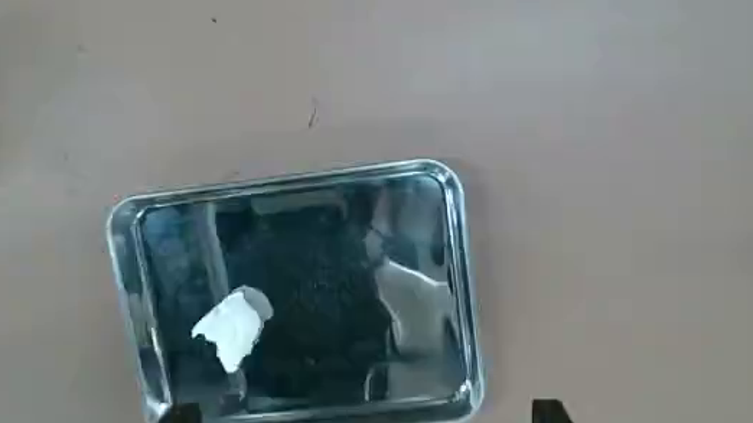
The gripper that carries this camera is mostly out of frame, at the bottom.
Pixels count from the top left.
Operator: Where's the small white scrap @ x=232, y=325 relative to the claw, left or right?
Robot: Left.
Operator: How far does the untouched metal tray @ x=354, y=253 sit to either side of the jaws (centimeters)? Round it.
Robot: Left 3 centimeters.
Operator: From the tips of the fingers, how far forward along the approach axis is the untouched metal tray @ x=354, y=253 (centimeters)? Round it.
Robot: 26 centimeters.
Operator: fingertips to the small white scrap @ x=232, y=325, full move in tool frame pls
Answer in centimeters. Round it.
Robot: Left 12 centimeters, then down 7 centimeters, then forward 27 centimeters.
